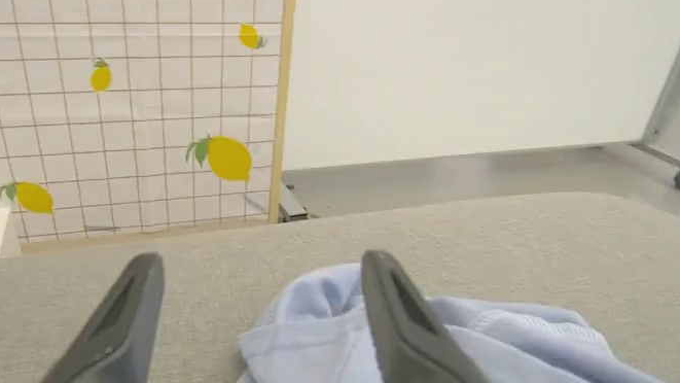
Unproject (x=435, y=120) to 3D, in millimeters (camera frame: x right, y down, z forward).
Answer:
(204, -155, 1201)

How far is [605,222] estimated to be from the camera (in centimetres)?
51.8

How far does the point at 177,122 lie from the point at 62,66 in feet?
0.59

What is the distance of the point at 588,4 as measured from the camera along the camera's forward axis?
48.30 inches

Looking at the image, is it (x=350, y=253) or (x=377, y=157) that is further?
(x=377, y=157)

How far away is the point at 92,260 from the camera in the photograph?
324 millimetres

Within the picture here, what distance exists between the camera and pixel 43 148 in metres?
0.69

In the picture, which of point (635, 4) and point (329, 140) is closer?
point (329, 140)

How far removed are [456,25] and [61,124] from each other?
78.8cm

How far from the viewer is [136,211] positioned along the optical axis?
0.80 metres

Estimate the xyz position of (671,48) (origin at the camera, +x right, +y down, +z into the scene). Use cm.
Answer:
(79.1, -34.2, 140.5)

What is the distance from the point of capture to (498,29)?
1153 mm

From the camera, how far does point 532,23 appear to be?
1.19 metres

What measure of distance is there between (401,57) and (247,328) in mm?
886

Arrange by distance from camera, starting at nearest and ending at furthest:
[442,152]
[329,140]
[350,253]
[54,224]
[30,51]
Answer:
[350,253]
[30,51]
[54,224]
[329,140]
[442,152]

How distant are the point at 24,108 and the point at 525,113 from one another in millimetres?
1081

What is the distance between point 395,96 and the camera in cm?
112.1

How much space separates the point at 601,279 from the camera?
1.368 ft

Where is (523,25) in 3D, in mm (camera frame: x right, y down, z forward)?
(373, -346, 1176)

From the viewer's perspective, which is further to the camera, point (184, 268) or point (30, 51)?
point (30, 51)

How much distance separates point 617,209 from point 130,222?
0.67 metres

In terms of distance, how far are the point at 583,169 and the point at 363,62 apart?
0.75m

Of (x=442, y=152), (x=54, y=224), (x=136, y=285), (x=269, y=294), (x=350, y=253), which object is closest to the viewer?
(x=136, y=285)
